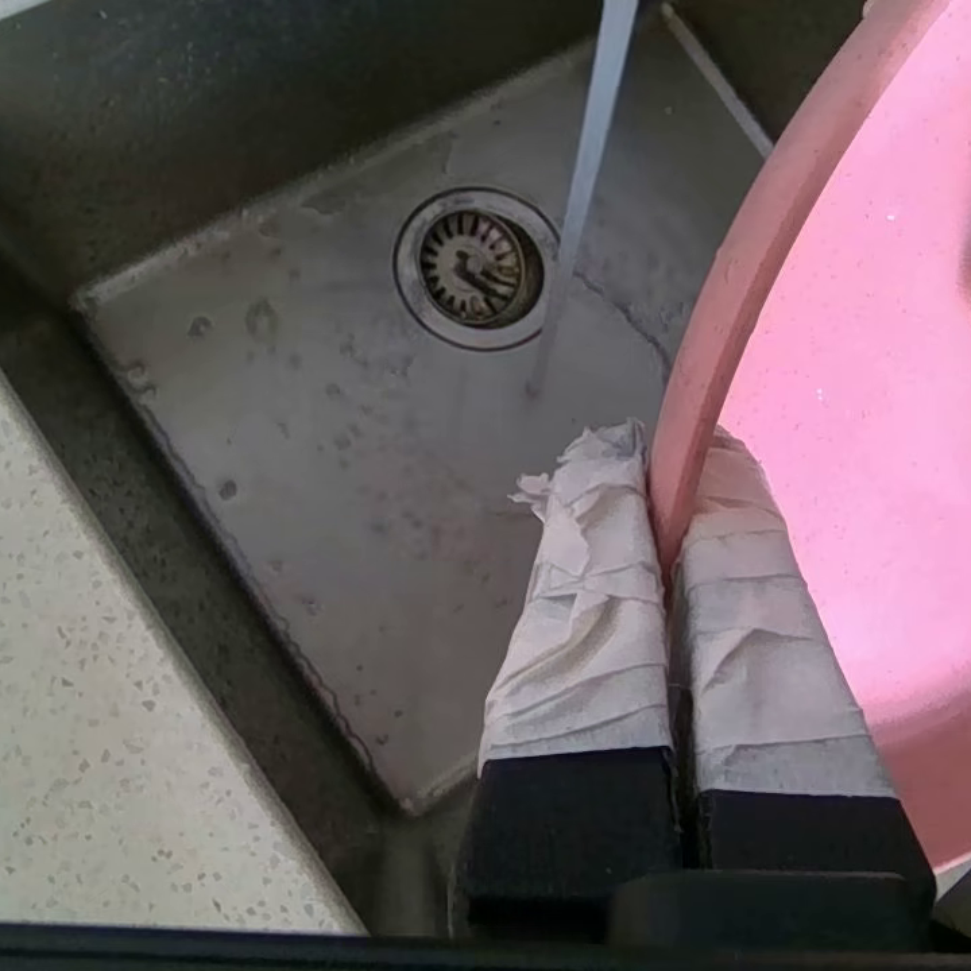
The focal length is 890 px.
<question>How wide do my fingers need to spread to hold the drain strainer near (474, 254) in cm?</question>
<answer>9.7 cm</answer>
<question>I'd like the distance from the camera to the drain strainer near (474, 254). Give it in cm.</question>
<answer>57.8 cm</answer>
